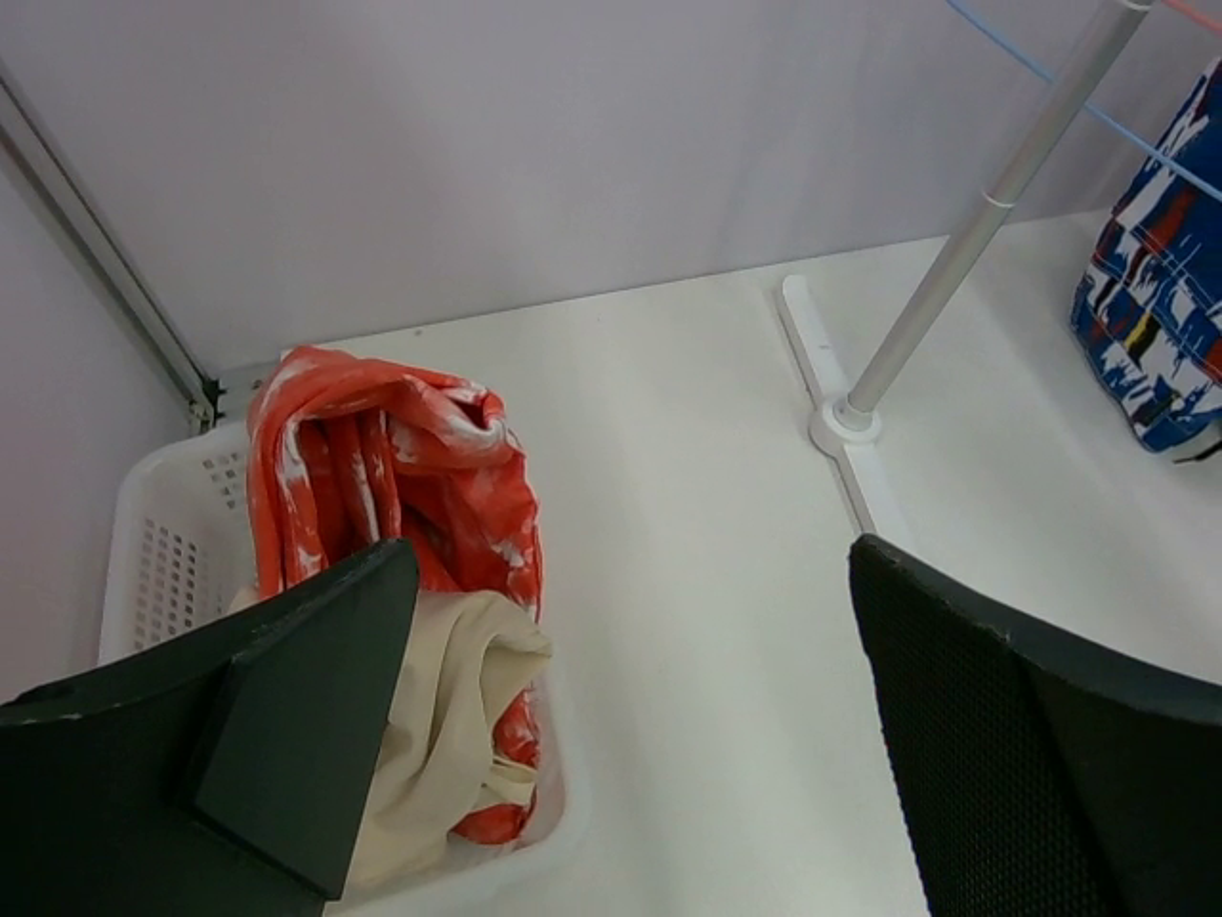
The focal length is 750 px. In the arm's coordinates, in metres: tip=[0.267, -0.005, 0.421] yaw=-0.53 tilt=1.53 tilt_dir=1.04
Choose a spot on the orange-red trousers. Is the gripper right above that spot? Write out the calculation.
Orange-red trousers: at (382, 469)
Going straight down, the gripper lands at: (634, 885)
Error right in the picture ≈ -0.140 m
Error up in the picture ≈ 0.176 m
Picture right, in the arm's axes = (cos(yaw), sin(yaw)) = (cos(-0.53), sin(-0.53)) = (0.863, -0.506)
Picture up, in the arm's axes = (-sin(yaw), cos(yaw)) = (0.506, 0.863)
Move = error right × picture right + error up × picture up = -0.140 × (0.863, -0.506) + 0.176 × (0.506, 0.863) = (-0.032, 0.223) m
New position = tip + move = (0.267, -0.005) + (-0.032, 0.223) = (0.235, 0.218) m
Distance to move = √((-0.032)² + 0.223²) = 0.225 m
Lined up (within 0.02 m)? 0.225 ≥ 0.02, so no
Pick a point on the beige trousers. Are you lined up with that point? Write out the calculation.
Beige trousers: at (449, 717)
Going straight down, the gripper lands at: (634, 885)
Error right in the picture ≈ -0.092 m
Error up in the picture ≈ 0.049 m
Picture right, in the arm's axes = (cos(yaw), sin(yaw)) = (cos(-0.53), sin(-0.53)) = (0.863, -0.506)
Picture up, in the arm's axes = (-sin(yaw), cos(yaw)) = (0.506, 0.863)
Move = error right × picture right + error up × picture up = -0.092 × (0.863, -0.506) + 0.049 × (0.506, 0.863) = (-0.055, 0.089) m
New position = tip + move = (0.267, -0.005) + (-0.055, 0.089) = (0.212, 0.084) m
Distance to move = √((-0.055)² + 0.089²) = 0.105 m
Lined up (within 0.02 m)? 0.105 ≥ 0.02, so no
